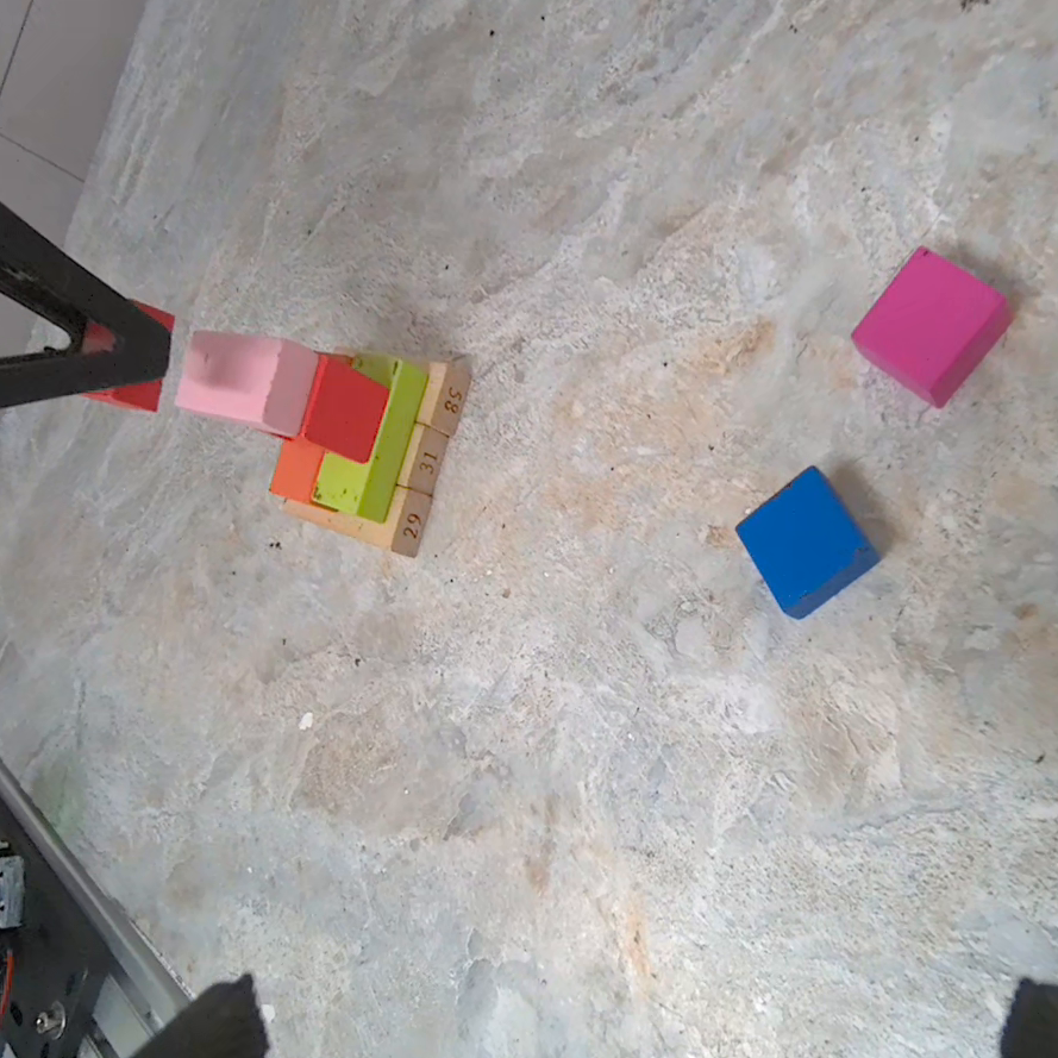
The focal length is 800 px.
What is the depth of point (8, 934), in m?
0.42
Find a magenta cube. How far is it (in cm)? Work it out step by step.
Position in the image: (934, 323)
Edge pixels: (887, 290), (979, 361)
Size in the image = sqrt((979 - 887)**2 + (361 - 290)**2) = 116 px
Physical size ~ 3.1 cm
Depth = focal length * physical size / size in the image = 800 * 3.1 / 116 = 21.4 cm
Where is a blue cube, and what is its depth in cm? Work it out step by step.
Position in the image: (807, 545)
Edge pixels: (772, 497), (837, 592)
Size in the image = sqrt((837 - 772)**2 + (592 - 497)**2) = 115 px
Physical size ~ 3.2 cm
Depth = focal length * physical size / size in the image = 800 * 3.2 / 115 = 22.3 cm
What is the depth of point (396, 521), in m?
0.32
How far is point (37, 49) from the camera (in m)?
0.58
